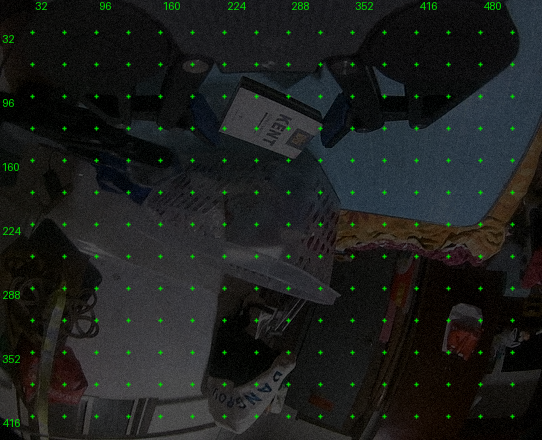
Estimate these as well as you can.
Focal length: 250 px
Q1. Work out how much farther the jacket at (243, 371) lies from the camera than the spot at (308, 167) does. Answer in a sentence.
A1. From the camera, the jacket at (243, 371) is more distant than the spot at (308, 167) by 79.8 centimetres.

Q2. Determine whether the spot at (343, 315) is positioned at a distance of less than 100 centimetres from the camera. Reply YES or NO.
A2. NO

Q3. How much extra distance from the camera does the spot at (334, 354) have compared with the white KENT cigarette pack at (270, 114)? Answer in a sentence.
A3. From the camera, the spot at (334, 354) is more distant than the white KENT cigarette pack at (270, 114) by 199.8 centimetres.

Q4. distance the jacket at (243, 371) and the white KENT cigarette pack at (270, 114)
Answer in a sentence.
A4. The estimated distance from the white KENT cigarette pack at (270, 114) to the jacket at (243, 371) is 130.8 centimetres.

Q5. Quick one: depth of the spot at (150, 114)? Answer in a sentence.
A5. The range from the camera to the spot at (150, 114) is 9.2 centimetres.

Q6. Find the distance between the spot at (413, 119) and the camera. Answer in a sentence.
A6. The camera sees the spot at (413, 119) at a depth of 8.4 centimetres.

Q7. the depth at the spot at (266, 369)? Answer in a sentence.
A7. Along the camera's viewing axis, the spot at (266, 369) is 100.8 centimetres out.

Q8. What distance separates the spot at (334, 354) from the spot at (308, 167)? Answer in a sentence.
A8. The distance separating the spot at (334, 354) and the spot at (308, 167) is roughly 252.7 centimetres.

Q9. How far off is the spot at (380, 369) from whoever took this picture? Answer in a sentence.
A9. From the lens, the spot at (380, 369) is about 189.2 centimetres away.

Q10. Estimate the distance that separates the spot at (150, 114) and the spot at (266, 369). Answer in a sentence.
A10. A string stretched from the spot at (150, 114) to the spot at (266, 369) would measure 125.2 centimetres.

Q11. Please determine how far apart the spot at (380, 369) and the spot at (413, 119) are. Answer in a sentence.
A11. The spot at (380, 369) and the spot at (413, 119) are 269.1 centimetres apart.

